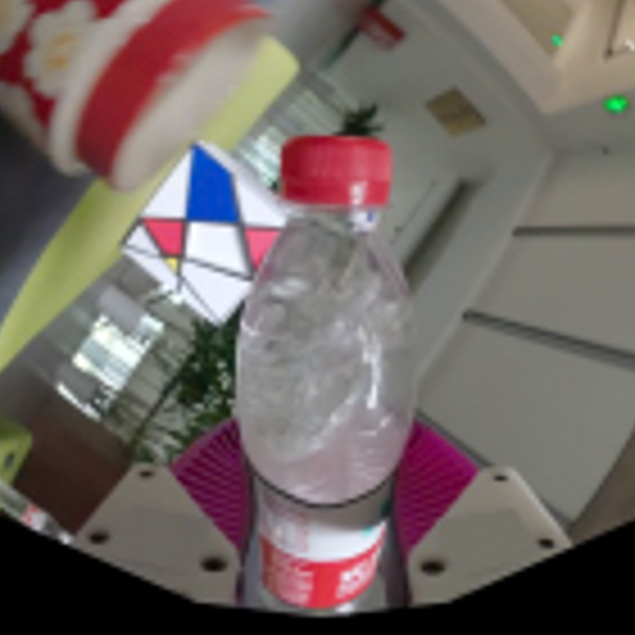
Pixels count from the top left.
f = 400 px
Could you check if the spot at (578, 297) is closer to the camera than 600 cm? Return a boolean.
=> true
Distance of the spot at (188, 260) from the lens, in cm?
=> 59.9 cm
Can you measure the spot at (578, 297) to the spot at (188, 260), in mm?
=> 3459 mm
